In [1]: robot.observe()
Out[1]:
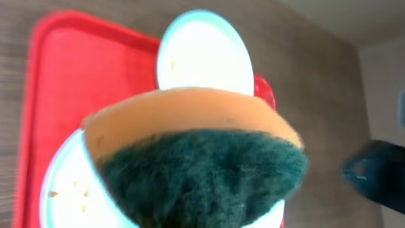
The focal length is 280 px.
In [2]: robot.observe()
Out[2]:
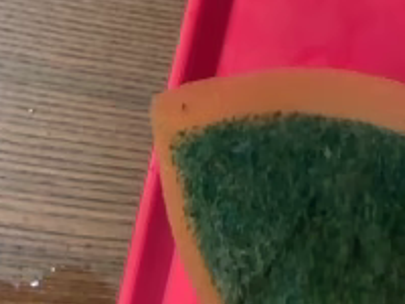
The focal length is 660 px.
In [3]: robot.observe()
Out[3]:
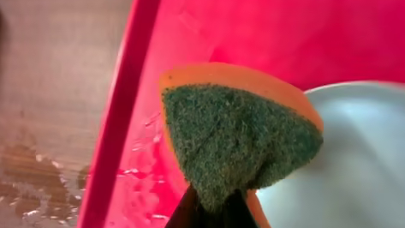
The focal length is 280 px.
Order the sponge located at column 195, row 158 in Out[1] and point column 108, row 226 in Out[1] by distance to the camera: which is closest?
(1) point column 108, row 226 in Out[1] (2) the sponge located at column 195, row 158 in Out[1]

(2) the sponge located at column 195, row 158 in Out[1]

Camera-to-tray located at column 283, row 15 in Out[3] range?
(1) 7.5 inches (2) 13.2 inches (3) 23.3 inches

(1) 7.5 inches

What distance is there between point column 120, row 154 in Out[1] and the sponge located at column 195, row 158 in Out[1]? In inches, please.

0.7 inches

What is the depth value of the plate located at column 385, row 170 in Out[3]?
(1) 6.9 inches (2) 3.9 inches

(1) 6.9 inches

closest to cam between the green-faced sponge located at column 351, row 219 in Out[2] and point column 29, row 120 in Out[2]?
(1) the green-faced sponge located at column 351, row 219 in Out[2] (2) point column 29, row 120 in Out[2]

(1) the green-faced sponge located at column 351, row 219 in Out[2]

